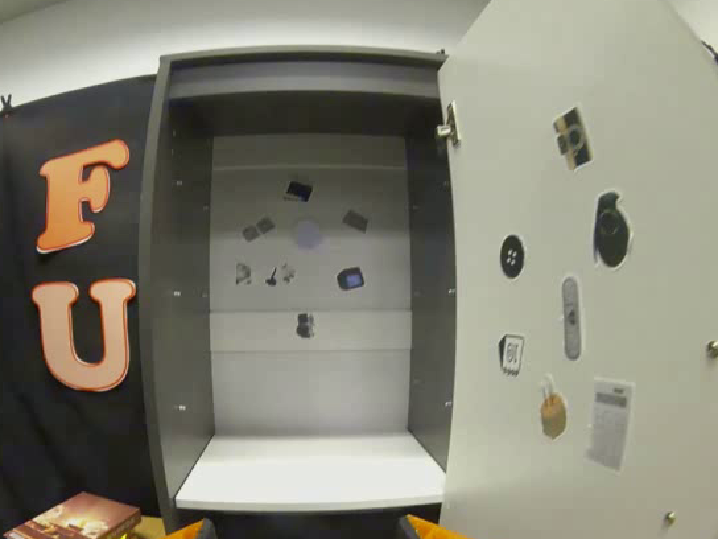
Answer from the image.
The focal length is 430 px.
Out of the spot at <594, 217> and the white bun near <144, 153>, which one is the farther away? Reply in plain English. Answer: I'd need a view that shows the white bun, and this one doesn't.
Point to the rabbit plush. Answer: No rabbit plush in view, so I can't say.
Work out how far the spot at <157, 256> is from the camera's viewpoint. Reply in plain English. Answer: 427mm, roughly.
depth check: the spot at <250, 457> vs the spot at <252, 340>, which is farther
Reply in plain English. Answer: Probably the spot at <252, 340>.
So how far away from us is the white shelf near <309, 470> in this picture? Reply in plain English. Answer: The camera is 490mm from the white shelf near <309, 470>.
